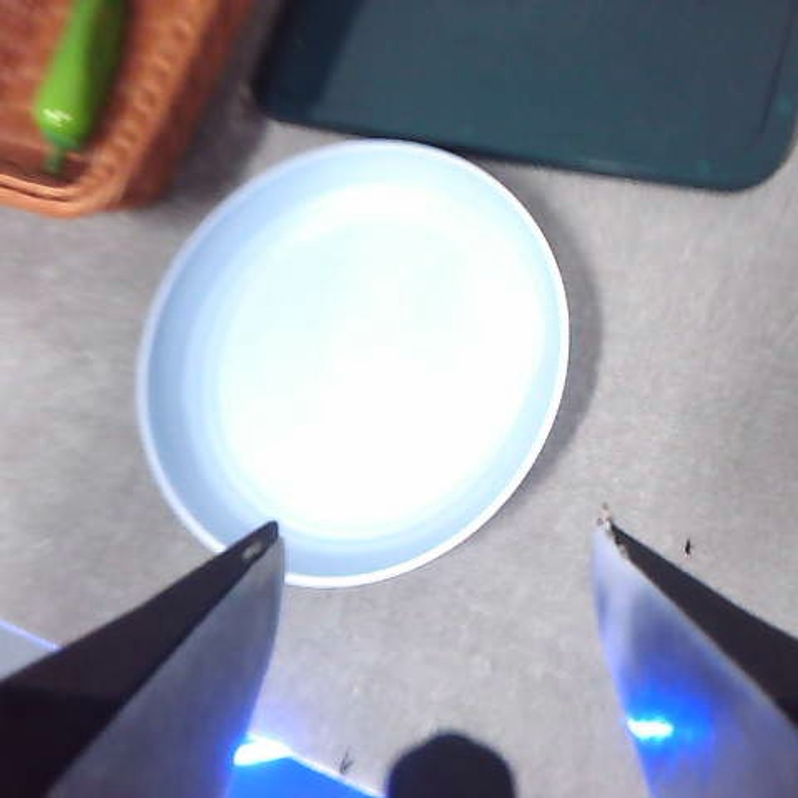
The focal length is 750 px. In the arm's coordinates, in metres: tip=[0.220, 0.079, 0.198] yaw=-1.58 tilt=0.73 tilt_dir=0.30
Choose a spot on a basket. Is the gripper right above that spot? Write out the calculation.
Basket: at (168, 117)
Going straight down, the gripper lands at: (560, 615)
Offset right in the image ≈ -0.172 m
Offset up in the image ≈ 0.230 m
Image right, in the arm's axes = (cos(yaw), sin(yaw)) = (cos(-1.58), sin(-1.58)) = (-0.009, -1.000)
Image up, in the arm's axes = (-sin(yaw), cos(yaw)) = (1.000, -0.009)
Move = offset right × image right + offset up × image up = -0.172 × (-0.009, -1.000) + 0.230 × (1.000, -0.009) = (0.232, 0.170) m
Target = tip + move = (0.220, 0.079) + (0.232, 0.170) = (0.452, 0.249) m
Distance to move = √(0.232² + 0.170²) = 0.288 m
Lined up (within 0.02 m)? 0.288 ≥ 0.02, so no
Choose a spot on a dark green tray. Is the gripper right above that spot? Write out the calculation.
Dark green tray: at (561, 75)
Going straight down, the gripper lands at: (560, 615)
Offset right in the image ≈ 0.013 m
Offset up in the image ≈ 0.241 m
Image right, in the arm's axes = (cos(yaw), sin(yaw)) = (cos(-1.58), sin(-1.58)) = (-0.009, -1.000)
Image up, in the arm's axes = (-sin(yaw), cos(yaw)) = (1.000, -0.009)
Move = offset right × image right + offset up × image up = 0.013 × (-0.009, -1.000) + 0.241 × (1.000, -0.009) = (0.241, -0.015) m
Target = tip + move = (0.220, 0.079) + (0.241, -0.015) = (0.461, 0.064) m
Distance to move = √(0.241² + (-0.015)²) = 0.241 m
Lined up (within 0.02 m)? 0.241 ≥ 0.02, so no
